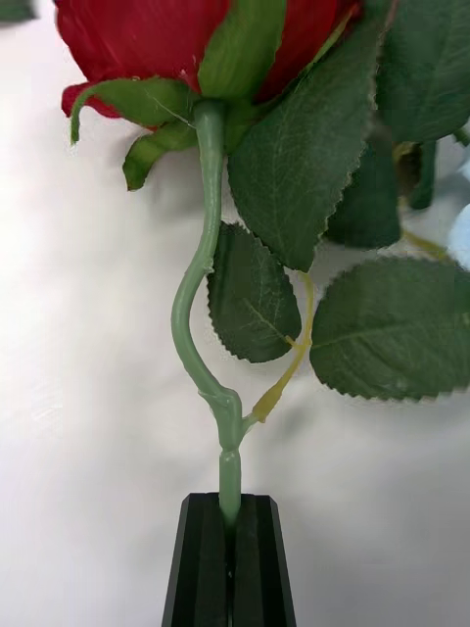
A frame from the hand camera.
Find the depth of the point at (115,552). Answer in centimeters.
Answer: Maybe 12 cm.
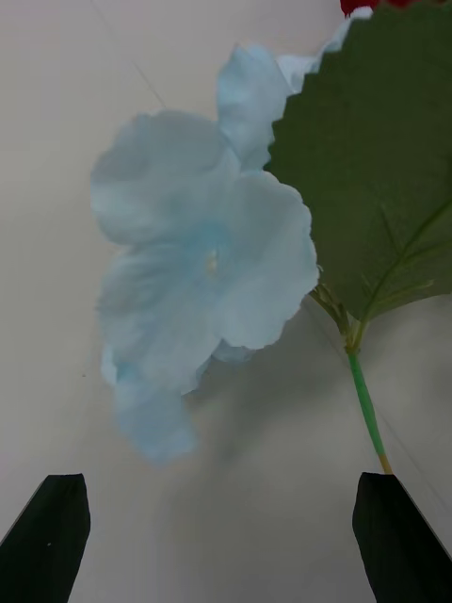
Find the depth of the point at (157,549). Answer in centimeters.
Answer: Maybe 16 cm.
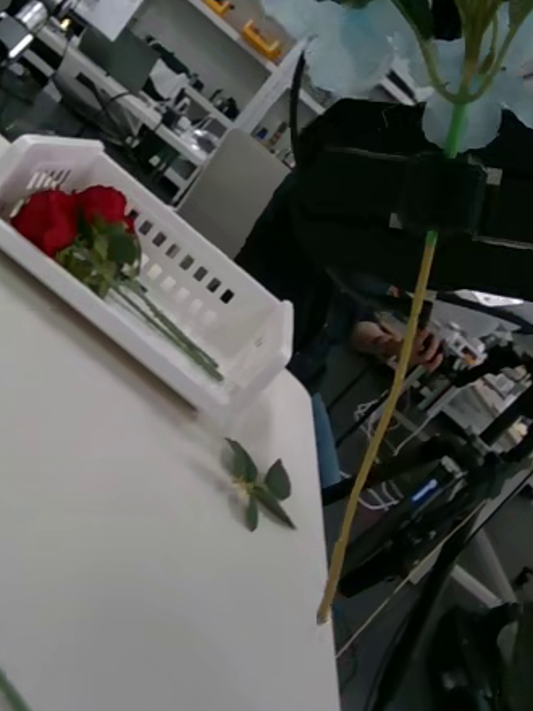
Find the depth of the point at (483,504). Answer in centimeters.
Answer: Maybe 122 cm.
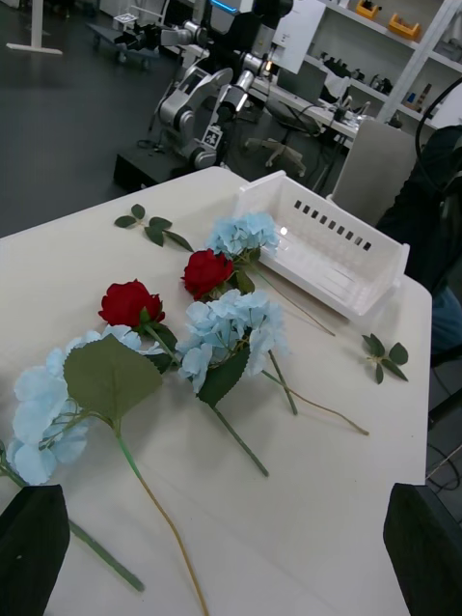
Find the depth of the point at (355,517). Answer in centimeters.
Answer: Maybe 46 cm.
